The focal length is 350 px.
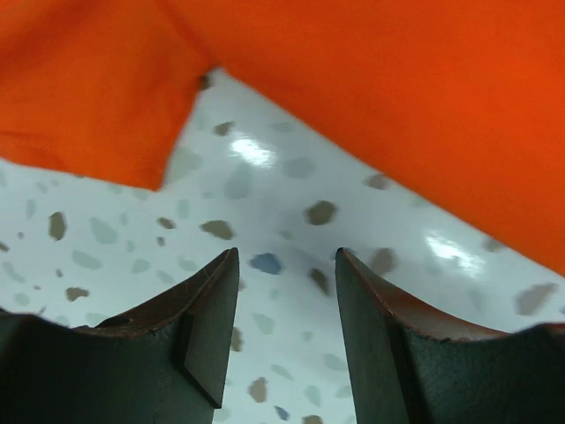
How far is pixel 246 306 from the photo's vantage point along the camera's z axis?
0.656 ft

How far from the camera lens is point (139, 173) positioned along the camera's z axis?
186mm

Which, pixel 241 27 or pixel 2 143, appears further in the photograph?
pixel 2 143

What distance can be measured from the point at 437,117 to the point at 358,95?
0.034m

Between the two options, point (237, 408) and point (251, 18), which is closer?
point (251, 18)

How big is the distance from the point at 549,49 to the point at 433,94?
0.042 metres

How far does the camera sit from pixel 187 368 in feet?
0.246

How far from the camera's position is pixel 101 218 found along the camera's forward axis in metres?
0.205

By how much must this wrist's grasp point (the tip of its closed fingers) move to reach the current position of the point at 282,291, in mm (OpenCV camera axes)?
(-2, 23, 42)

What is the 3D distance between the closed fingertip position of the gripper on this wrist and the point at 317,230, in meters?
0.033

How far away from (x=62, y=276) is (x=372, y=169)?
0.683ft

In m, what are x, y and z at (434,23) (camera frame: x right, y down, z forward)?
(0.057, -0.076, 0.135)

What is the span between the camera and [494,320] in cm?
16.9

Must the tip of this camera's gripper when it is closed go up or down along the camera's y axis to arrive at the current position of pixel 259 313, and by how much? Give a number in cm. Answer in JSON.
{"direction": "down", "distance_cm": 3.7}

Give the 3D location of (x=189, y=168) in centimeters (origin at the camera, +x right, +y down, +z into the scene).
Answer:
(-5.2, -2.6, 18.2)

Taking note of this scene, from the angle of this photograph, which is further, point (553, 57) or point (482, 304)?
point (482, 304)

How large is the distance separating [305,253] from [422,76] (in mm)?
98

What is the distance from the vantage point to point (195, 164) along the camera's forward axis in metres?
0.180

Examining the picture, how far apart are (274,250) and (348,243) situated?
0.039 meters

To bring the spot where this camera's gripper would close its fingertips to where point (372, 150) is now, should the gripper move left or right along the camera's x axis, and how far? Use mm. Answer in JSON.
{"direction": "right", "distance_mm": 39}

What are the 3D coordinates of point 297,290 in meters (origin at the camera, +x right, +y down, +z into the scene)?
(0.005, 0.039, 0.189)

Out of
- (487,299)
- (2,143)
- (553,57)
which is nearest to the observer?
(553,57)

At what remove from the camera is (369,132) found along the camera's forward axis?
15.2cm

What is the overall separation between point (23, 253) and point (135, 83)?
0.485 ft

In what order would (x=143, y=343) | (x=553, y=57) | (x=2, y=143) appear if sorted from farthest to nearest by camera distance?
(x=2, y=143)
(x=553, y=57)
(x=143, y=343)

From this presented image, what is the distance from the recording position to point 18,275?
0.236m

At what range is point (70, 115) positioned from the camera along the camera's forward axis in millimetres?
186
